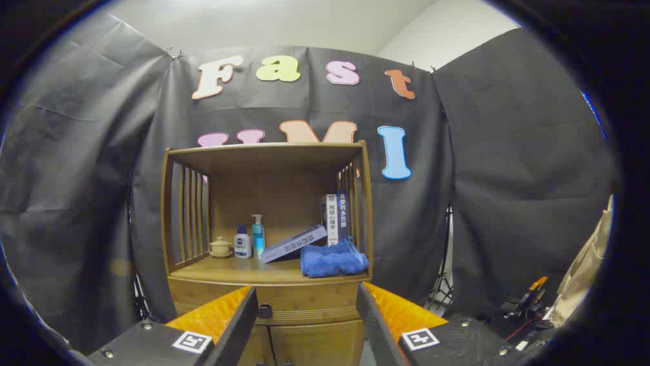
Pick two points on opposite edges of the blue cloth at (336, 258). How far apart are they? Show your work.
Physical size ≈ 16.3 cm
Edges: (300, 266), (361, 253)
Size in the image = √((361 − 300)² + (266 − 253)²) = 62 px
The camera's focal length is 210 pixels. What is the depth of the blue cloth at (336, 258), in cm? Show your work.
Distance from the camera = focal length × physical size / size in the image = 210 × 16.3 / 62 = 55.2 cm
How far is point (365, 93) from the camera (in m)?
0.991
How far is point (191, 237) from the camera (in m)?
0.643
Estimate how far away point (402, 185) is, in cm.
98.9
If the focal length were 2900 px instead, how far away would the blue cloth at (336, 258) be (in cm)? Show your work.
Distance from the camera = focal length × physical size / size in the image = 2900 × 16.3 / 62 = 762.4 cm
